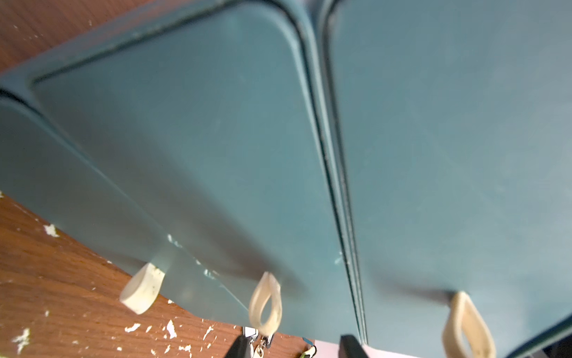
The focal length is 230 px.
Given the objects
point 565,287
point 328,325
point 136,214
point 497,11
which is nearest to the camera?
point 497,11

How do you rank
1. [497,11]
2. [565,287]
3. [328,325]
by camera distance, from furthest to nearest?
[328,325]
[565,287]
[497,11]

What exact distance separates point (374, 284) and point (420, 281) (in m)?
0.017

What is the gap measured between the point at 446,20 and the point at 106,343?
0.690 feet

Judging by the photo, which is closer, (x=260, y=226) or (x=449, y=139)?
(x=449, y=139)

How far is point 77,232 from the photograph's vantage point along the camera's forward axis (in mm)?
121

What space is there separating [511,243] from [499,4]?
52mm

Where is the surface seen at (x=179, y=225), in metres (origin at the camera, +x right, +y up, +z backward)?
(-0.042, -0.018, -0.093)

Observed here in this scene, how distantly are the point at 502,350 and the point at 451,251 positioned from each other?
9.4 centimetres

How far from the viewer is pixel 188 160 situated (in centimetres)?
6.3

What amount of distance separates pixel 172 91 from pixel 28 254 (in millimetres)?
131

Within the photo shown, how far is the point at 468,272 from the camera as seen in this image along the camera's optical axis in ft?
0.230

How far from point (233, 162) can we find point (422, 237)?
0.055 metres

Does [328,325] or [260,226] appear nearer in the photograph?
[260,226]

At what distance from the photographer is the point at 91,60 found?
0.173 feet

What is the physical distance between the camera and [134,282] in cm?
12.2

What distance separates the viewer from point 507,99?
0.040 m

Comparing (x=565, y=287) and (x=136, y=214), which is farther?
(x=136, y=214)

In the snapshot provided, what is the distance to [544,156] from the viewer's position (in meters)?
0.043

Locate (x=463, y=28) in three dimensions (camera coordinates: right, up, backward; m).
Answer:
(0.027, 0.021, -0.037)

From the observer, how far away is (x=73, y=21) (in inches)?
5.81

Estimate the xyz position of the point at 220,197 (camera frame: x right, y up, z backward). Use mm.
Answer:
(-20, -6, -73)

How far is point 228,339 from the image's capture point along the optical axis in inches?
9.92
